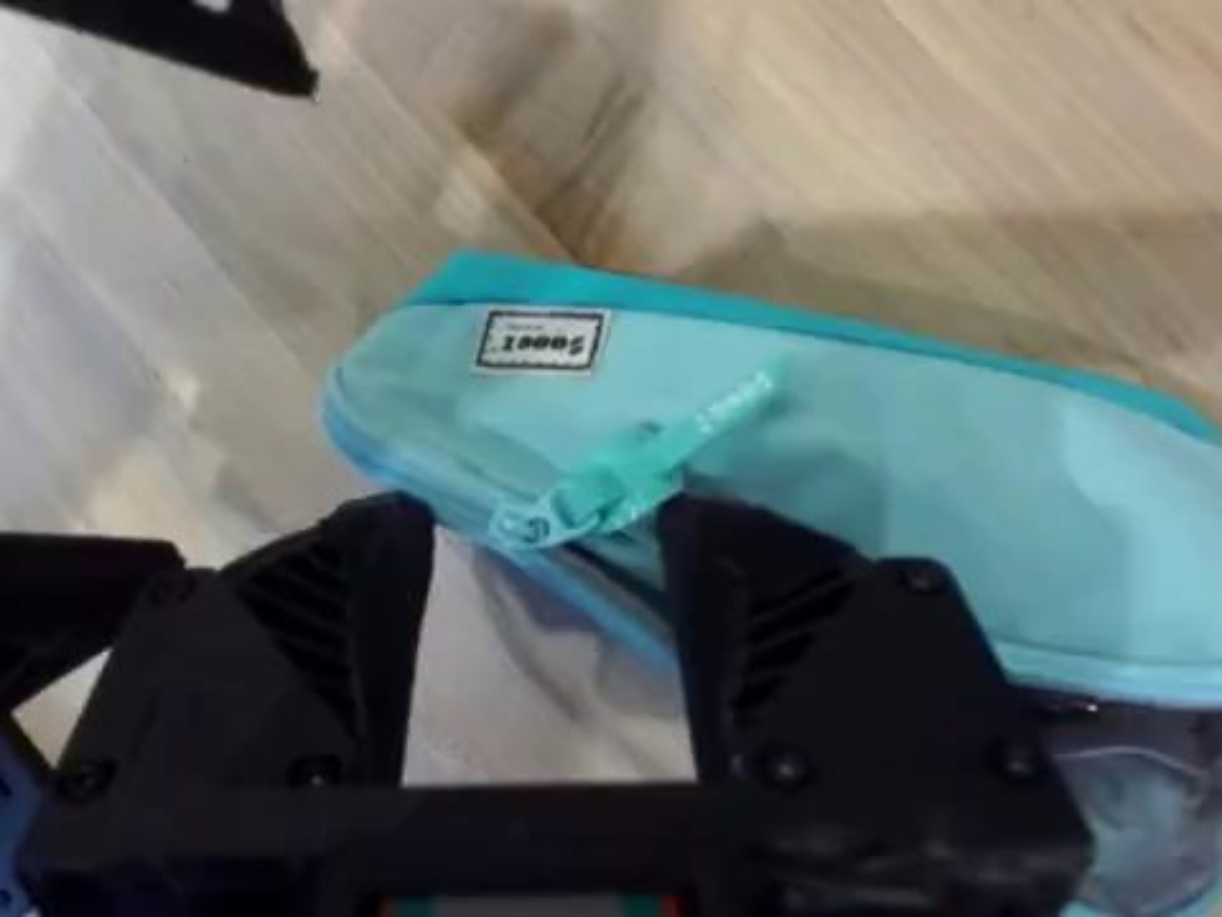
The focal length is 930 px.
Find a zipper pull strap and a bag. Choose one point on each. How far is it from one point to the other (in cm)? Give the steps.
Zipper pull strap: pixel (622, 480), depth ≈ 20.6 cm
Bag: pixel (556, 393), depth ≈ 22.9 cm
Gap in the image plane ≈ 2.5 cm
Depth gap = 22.9 − 20.6 = 2.3 cm
Straight-line distance = √(gap in the image plane² + depth gap²) = √(2.5² + 2.3²) = 3.4 cm
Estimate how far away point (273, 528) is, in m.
0.323
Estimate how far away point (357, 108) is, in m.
0.291
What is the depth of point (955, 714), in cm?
12.3
